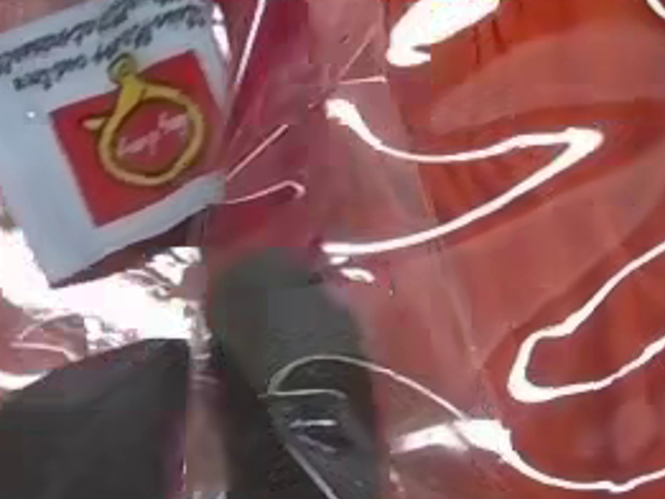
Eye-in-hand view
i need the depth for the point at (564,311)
The depth is 0.108 m.

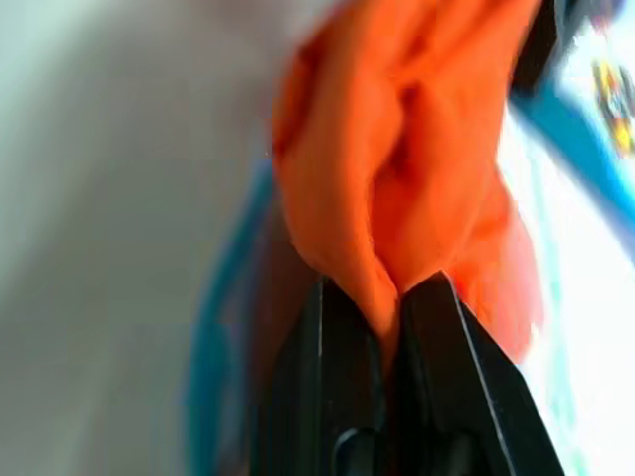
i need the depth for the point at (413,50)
The depth is 0.080 m.

